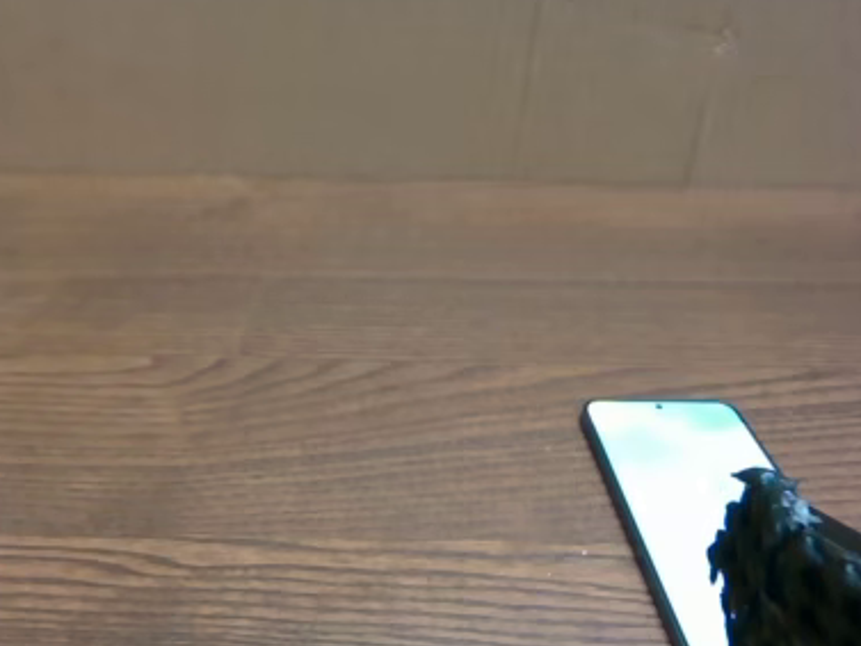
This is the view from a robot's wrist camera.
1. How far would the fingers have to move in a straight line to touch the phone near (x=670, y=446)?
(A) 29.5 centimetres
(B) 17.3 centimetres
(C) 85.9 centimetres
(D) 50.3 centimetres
(A)
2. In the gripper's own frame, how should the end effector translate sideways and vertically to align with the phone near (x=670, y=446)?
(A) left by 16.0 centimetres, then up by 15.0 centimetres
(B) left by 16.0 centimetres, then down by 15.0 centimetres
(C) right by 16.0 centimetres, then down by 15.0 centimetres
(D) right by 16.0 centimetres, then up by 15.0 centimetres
(C)
